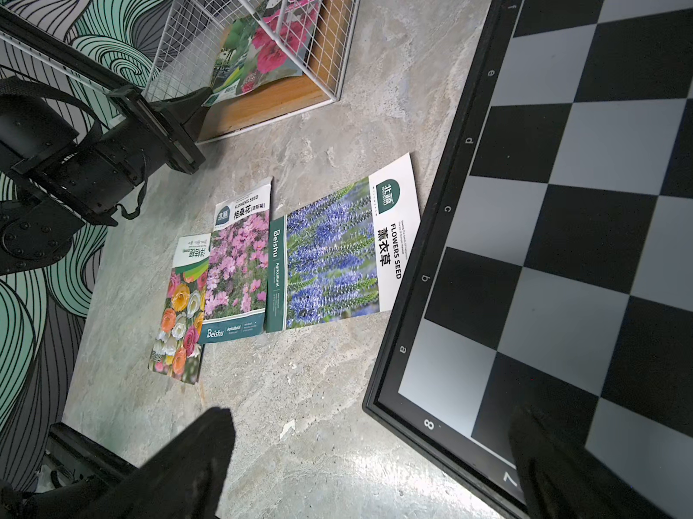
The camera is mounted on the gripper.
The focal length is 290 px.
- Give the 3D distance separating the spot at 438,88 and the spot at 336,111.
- Straight line: 109 millimeters.
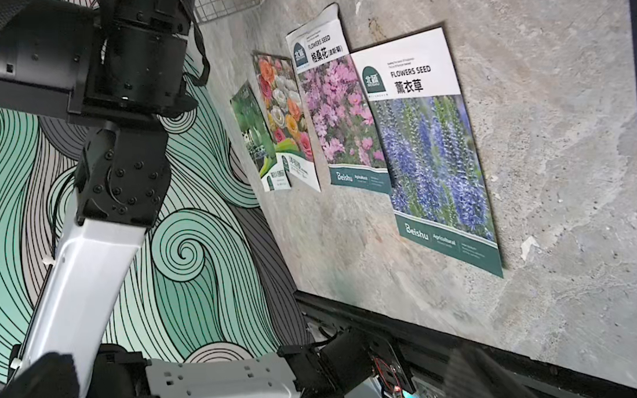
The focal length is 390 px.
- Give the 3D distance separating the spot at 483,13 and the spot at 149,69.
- Straight line: 209 millimeters.
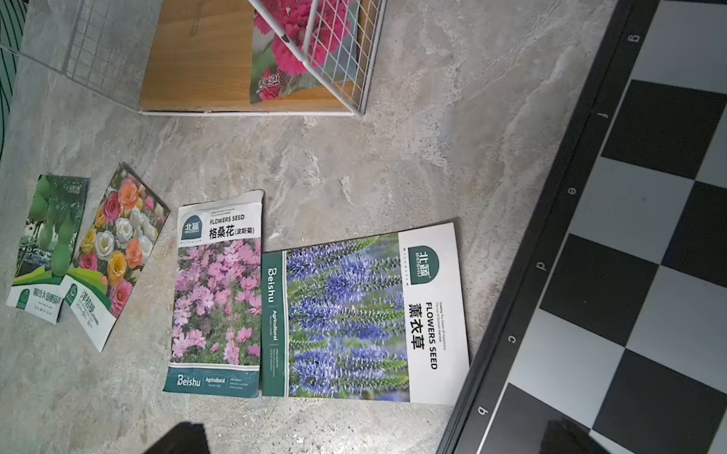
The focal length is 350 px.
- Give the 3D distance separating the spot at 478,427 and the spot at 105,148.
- Straight line: 525 millimeters.
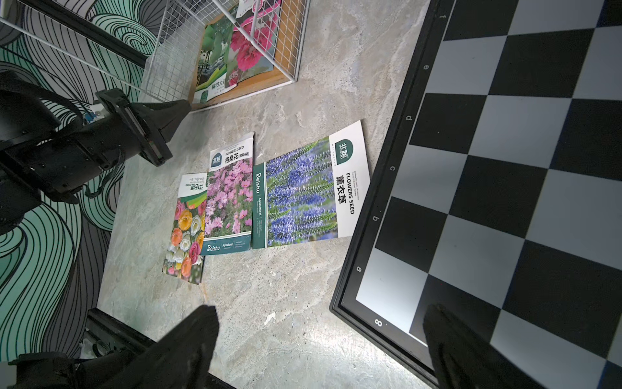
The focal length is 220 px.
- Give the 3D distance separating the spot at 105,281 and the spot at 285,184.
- Straight line: 626 millimeters.
